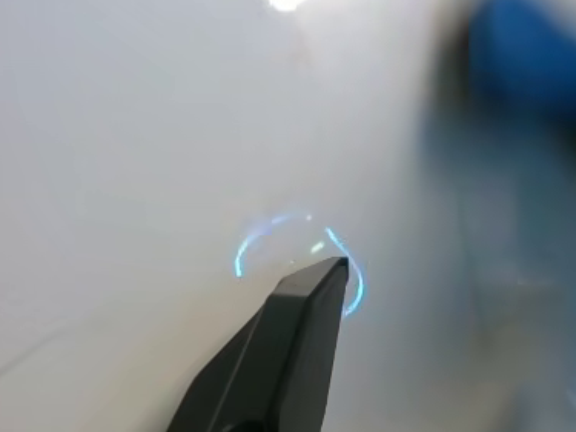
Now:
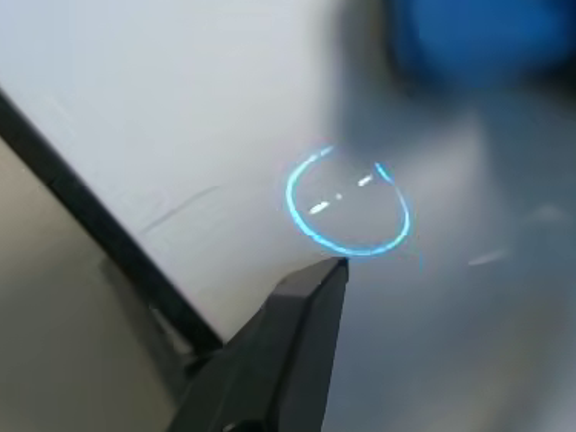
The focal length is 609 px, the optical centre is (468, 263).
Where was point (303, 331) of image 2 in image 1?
on the gripper
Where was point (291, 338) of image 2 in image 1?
on the gripper
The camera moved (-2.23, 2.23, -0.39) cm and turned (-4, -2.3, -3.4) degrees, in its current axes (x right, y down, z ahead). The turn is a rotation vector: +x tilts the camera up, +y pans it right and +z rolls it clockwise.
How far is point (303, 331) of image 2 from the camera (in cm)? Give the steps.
Match in image 1: it moves with the camera, so can't triangulate
Estimated depth ≈ 9.4 cm
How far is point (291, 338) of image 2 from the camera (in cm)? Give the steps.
Match in image 1: it moves with the camera, so can't triangulate
Estimated depth ≈ 9.1 cm
